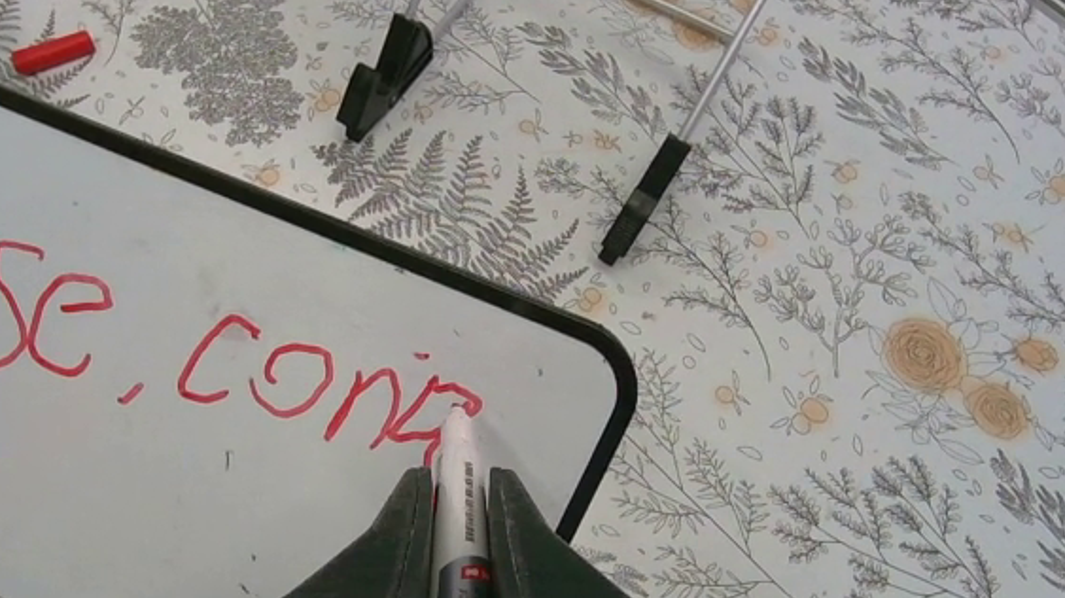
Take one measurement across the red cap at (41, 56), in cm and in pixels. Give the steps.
Real span ≈ 4.3 cm
Endpoints: (13, 66), (91, 40)
Span in the image = √((91 − 13)² + (66 − 40)²) = 82 px
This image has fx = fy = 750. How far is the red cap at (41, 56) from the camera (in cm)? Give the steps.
Depth = focal length × real span / span in the image = 750 × 4.3 / 82 = 39.3 cm
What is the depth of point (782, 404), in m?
0.346
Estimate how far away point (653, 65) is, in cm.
41.7
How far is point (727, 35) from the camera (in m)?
0.420
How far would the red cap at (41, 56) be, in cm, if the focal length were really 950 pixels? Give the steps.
Depth = focal length × real span / span in the image = 950 × 4.3 / 82 = 49.8 cm
